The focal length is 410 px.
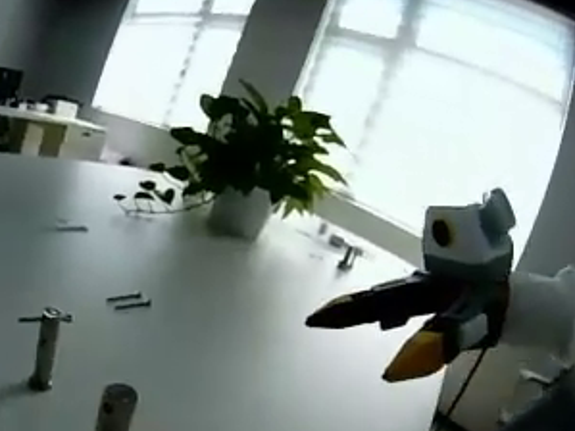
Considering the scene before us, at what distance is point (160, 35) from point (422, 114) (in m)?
2.720

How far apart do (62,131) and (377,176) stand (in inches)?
98.66

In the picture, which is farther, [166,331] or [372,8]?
[372,8]

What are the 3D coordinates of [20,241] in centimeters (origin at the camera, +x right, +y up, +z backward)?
(-34.6, -2.1, -45.1)

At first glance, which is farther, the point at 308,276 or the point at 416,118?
the point at 416,118

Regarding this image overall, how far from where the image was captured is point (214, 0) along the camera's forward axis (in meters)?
3.523

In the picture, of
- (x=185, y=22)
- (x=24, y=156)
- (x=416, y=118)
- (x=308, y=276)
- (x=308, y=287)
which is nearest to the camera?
(x=308, y=287)

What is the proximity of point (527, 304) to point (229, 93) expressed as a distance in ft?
10.263

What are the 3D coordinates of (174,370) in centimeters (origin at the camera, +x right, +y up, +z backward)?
(-9.9, -13.7, -33.3)

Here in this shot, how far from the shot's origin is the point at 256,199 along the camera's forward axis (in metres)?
0.944

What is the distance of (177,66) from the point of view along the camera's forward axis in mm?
3647

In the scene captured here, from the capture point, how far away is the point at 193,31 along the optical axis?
360.8cm

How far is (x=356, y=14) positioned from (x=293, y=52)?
591mm

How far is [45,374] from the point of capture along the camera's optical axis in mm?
230

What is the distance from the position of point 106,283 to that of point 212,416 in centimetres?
23.0

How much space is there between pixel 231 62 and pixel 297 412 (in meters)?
3.240

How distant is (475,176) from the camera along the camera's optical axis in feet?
7.797

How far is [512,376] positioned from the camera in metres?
2.075

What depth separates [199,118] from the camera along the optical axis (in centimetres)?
345.4

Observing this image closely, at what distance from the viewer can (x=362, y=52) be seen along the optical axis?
109.49 inches

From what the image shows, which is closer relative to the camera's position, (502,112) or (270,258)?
(270,258)

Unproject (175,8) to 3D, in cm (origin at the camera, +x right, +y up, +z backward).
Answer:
(-98.9, 220.6, -376.2)

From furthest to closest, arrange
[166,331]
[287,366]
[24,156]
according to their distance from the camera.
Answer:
[24,156] → [287,366] → [166,331]
